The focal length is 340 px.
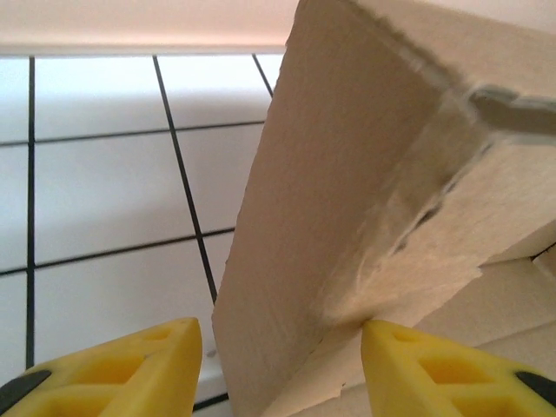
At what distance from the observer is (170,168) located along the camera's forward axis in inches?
10.25

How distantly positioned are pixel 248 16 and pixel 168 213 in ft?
0.81

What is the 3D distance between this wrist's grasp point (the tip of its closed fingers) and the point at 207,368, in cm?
12.0

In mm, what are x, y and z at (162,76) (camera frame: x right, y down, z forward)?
(-104, -122, 312)

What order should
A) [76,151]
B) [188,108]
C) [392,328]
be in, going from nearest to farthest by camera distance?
[392,328]
[76,151]
[188,108]

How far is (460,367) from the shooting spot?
2.80 inches

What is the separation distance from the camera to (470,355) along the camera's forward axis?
0.07 meters

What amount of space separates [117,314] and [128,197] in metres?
0.08

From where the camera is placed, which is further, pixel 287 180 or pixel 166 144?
pixel 166 144

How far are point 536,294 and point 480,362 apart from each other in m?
0.27

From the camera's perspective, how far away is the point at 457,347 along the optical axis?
0.07 metres

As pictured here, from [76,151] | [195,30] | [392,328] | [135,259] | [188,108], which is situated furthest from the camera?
[195,30]

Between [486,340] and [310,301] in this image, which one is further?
[486,340]

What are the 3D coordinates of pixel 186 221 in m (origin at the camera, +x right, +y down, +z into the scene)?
(-0.063, 0.008, 0.239)

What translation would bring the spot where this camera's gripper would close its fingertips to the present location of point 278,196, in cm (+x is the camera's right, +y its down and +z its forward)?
(-0.1, -3.8, 0.4)

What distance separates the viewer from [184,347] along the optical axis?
0.259 feet

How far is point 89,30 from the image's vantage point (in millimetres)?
320

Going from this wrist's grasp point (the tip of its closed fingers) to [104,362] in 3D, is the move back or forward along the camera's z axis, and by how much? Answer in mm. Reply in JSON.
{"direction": "back", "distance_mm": 23}

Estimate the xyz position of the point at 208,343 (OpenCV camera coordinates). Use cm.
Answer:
(-4.0, 7.8, 20.0)

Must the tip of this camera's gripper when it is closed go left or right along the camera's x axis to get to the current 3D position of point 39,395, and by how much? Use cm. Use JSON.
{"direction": "left", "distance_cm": 4.2}

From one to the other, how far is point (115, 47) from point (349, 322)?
0.35 metres

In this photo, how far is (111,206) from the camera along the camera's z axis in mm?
233

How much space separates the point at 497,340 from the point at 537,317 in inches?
1.85

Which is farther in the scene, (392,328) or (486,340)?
(486,340)

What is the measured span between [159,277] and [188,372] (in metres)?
0.14

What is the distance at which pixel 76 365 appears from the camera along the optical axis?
0.07m

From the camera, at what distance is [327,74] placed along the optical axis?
0.237 feet
